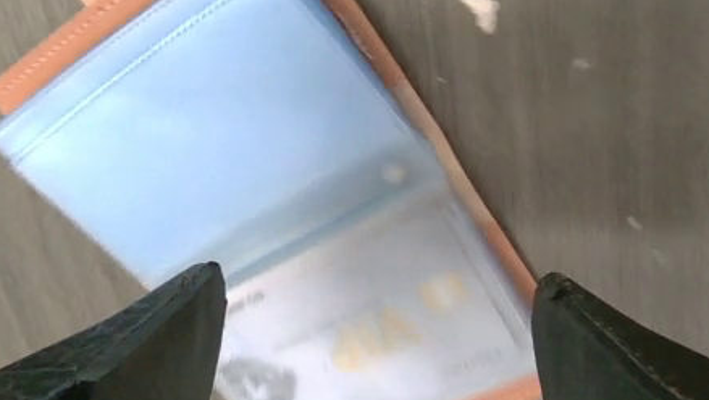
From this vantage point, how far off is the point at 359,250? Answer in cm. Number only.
18.5
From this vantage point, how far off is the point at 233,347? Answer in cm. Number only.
20.6
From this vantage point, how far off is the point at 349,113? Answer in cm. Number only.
17.0
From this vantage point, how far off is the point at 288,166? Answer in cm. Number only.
18.0
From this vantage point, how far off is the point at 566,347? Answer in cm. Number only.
12.2
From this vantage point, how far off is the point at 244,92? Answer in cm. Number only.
17.0
